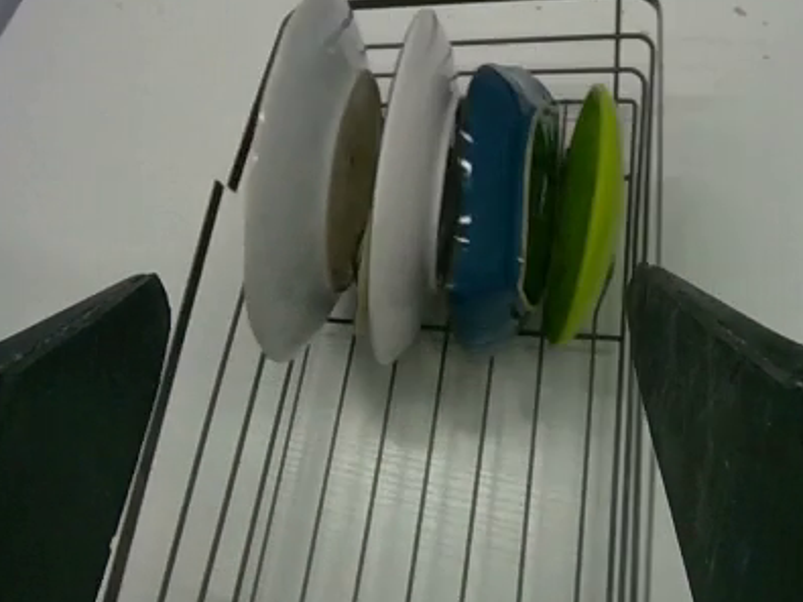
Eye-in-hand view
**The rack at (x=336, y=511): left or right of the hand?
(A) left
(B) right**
A

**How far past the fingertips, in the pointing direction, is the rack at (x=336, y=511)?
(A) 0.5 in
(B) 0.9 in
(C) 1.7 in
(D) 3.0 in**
D

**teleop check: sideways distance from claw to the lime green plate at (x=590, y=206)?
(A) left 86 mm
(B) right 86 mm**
B

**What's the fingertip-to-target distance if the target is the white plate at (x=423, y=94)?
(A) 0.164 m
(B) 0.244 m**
B

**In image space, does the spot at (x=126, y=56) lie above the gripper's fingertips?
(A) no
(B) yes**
B

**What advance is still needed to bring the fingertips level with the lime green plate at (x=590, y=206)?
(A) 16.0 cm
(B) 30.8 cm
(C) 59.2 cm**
A

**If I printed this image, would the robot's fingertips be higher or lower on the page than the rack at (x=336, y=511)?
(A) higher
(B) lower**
A

